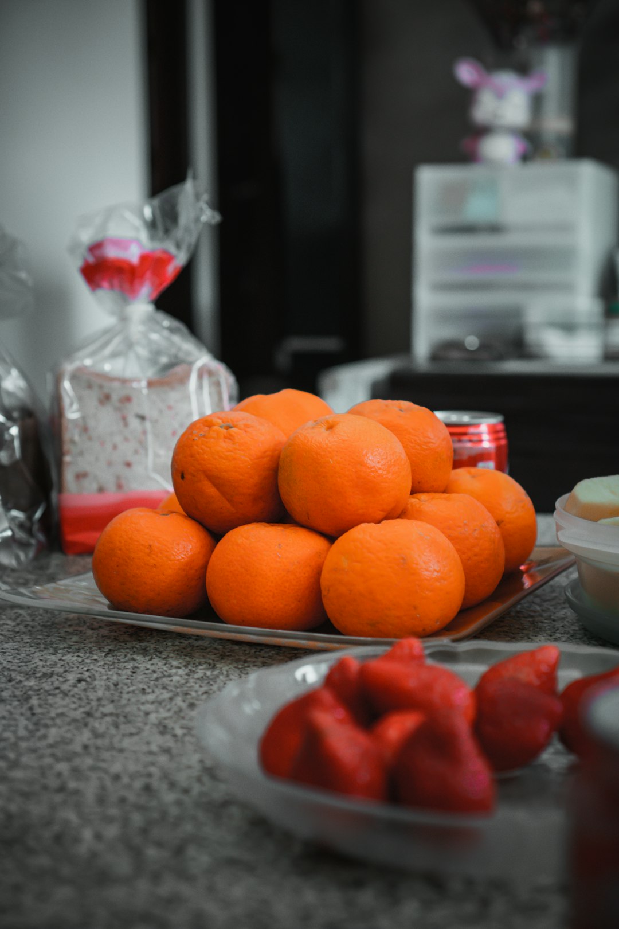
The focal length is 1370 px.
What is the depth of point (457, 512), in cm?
86.1
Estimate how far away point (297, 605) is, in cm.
83.2
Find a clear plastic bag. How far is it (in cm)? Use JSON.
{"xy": [132, 366], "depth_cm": 111.3}
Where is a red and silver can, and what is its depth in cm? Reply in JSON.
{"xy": [476, 438], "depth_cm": 100.7}
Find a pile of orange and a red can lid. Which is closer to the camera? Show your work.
Pile of orange: at (319, 523), depth ≈ 84.7 cm
Red can lid: at (467, 417), depth ≈ 102.2 cm
Compare the depths: 84.7 < 102.2
Closer: pile of orange
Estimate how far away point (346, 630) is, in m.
0.811
